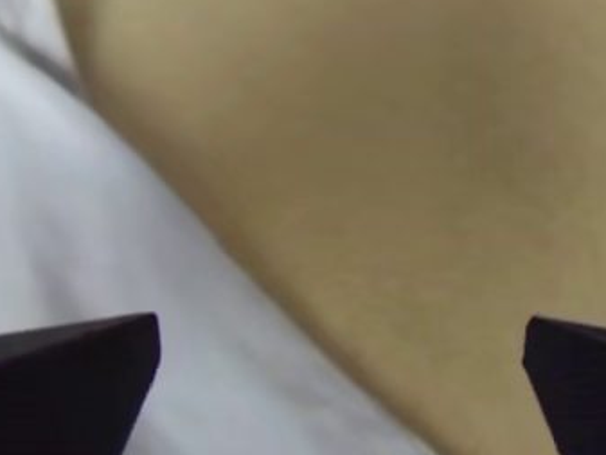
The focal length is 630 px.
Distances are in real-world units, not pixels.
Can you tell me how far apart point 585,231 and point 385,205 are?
8.1cm

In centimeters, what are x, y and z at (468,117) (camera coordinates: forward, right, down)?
(24.1, 6.6, -4.4)

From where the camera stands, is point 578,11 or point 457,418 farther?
point 578,11

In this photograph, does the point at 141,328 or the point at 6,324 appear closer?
the point at 141,328

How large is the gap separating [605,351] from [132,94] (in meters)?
0.19

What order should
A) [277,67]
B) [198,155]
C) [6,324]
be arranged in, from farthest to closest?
1. [277,67]
2. [198,155]
3. [6,324]

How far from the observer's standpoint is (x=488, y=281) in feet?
0.68

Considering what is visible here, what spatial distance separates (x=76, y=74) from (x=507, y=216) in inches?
6.69

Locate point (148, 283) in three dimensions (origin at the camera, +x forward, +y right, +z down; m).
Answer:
(0.187, -0.047, 0.018)

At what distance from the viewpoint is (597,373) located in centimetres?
8.0

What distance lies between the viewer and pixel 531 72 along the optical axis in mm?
262

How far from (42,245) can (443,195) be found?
0.456ft

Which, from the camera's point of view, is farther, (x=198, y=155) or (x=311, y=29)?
(x=311, y=29)

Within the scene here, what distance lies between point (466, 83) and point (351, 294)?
4.36 inches

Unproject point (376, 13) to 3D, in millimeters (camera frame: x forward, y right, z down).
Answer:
(262, 32, -94)

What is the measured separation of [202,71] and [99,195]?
0.214ft

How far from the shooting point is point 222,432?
0.17m

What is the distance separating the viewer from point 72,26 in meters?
0.23

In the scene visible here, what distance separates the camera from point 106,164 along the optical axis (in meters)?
0.20

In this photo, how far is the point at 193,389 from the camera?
174 millimetres

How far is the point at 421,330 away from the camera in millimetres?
194

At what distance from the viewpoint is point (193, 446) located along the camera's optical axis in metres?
0.17

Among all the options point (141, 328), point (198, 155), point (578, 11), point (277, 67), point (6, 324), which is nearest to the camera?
point (141, 328)
